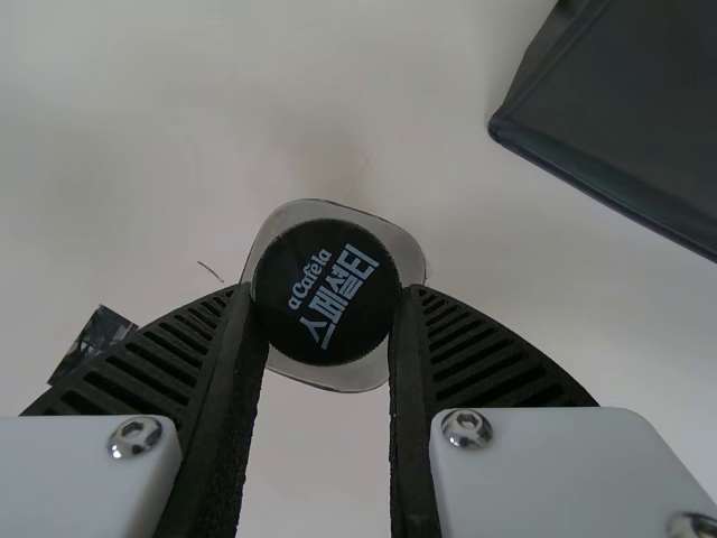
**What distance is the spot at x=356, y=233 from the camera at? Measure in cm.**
11.0 centimeters

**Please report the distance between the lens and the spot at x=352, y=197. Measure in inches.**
12.1 inches

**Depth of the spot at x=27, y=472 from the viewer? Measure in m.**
0.058 meters

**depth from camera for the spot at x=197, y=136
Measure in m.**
0.305 meters

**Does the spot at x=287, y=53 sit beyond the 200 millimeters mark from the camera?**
Yes

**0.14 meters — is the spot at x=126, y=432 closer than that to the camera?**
Yes

